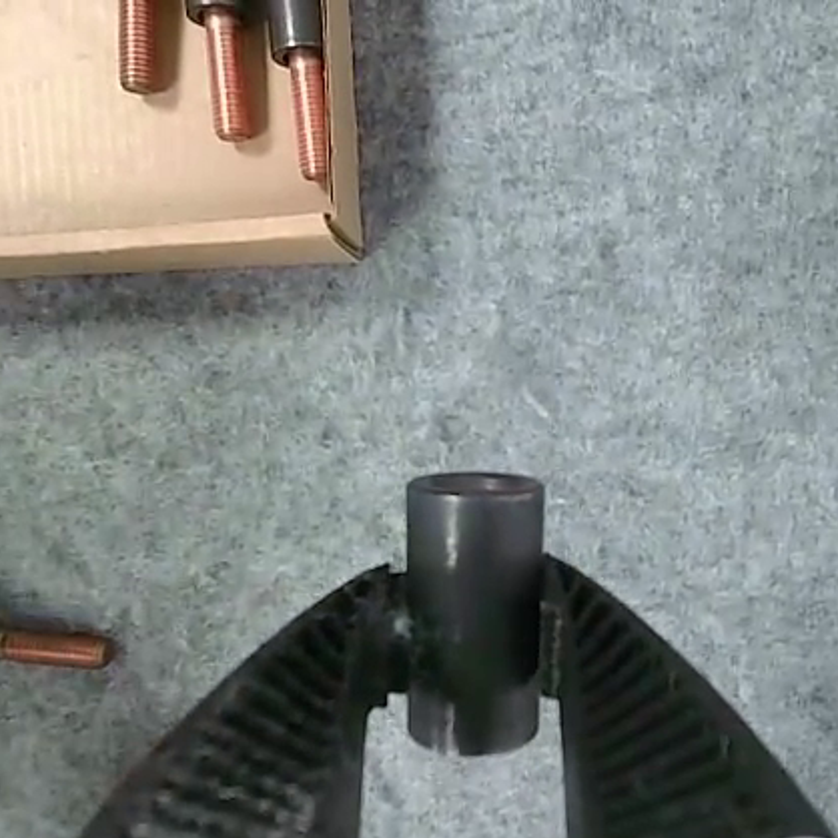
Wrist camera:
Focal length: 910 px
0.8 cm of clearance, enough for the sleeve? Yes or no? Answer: No
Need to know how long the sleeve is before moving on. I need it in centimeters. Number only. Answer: 3.9
